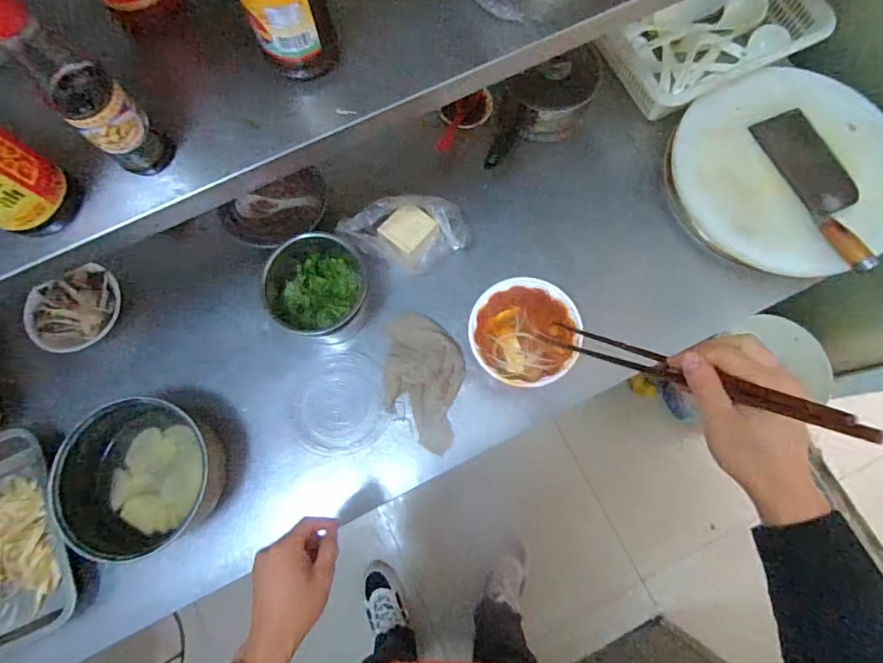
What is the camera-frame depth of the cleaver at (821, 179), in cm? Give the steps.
Edges: (771, 117), (877, 265)
Actual span across the view ≈ 29.1 cm
Span in the image = √((877 − 771)² + (265 − 117)²) = 182 px
Focal length ≈ 490 px
Distance from the camera = focal length × actual span / span in the image = 490 × 29.1 / 182 = 78.3 cm
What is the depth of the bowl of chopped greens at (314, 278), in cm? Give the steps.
Edges: (261, 286), (368, 286)
Actual span across the view ≈ 16.6 cm
Span in the image = 368 − 261 = 107 px
Distance from the camera = focal length × actual span / span in the image = 490 × 16.6 / 107 = 76.0 cm
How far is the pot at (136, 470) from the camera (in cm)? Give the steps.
Edges: (48, 479), (226, 479)
Actual span across the view ≈ 25.8 cm
Span in the image = 226 − 48 = 178 px
Distance from the camera = focal length × actual span / span in the image = 490 × 25.8 / 178 = 71.0 cm
